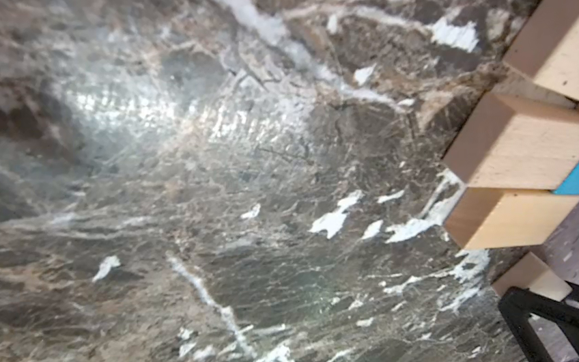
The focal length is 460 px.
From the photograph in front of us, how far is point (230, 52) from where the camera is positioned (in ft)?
0.358

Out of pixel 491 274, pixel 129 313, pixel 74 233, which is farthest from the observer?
pixel 491 274

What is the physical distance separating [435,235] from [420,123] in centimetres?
7.0

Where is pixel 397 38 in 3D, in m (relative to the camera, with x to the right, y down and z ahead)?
(0.030, -0.037, 0.130)

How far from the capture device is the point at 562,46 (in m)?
0.142

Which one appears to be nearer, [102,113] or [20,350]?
[102,113]

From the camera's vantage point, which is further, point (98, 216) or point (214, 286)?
point (214, 286)

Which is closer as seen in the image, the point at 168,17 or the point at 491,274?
the point at 168,17

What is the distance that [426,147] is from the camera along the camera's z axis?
169 millimetres

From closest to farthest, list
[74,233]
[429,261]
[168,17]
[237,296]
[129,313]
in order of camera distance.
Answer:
[168,17] → [74,233] → [129,313] → [237,296] → [429,261]

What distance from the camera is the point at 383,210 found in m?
0.181

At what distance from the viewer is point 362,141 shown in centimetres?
15.1

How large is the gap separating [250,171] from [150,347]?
0.079 m

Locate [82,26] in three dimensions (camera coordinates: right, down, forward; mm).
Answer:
(-43, -29, 90)

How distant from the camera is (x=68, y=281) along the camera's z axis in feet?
0.428

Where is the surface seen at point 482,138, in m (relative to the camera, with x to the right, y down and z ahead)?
(0.065, -0.014, 0.163)

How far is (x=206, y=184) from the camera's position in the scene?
0.430 feet

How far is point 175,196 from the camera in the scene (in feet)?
0.422

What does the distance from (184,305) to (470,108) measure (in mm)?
120

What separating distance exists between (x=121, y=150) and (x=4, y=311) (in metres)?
0.060

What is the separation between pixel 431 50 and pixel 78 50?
3.87 inches

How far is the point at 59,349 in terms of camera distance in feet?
0.480

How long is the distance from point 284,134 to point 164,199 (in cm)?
3.8
